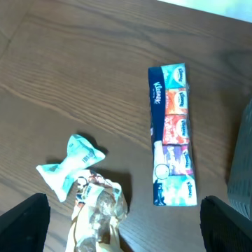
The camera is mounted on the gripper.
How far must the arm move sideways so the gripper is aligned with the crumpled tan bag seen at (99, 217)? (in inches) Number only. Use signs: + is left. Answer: 1.8
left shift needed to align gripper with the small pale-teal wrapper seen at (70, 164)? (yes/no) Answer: yes
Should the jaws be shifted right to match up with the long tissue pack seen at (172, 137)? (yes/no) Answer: yes
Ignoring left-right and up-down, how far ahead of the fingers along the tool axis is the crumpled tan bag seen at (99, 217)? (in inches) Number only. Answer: 9.0
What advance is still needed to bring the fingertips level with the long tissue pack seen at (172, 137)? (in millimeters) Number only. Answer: 289
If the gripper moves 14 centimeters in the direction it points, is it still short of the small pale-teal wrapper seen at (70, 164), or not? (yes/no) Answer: yes
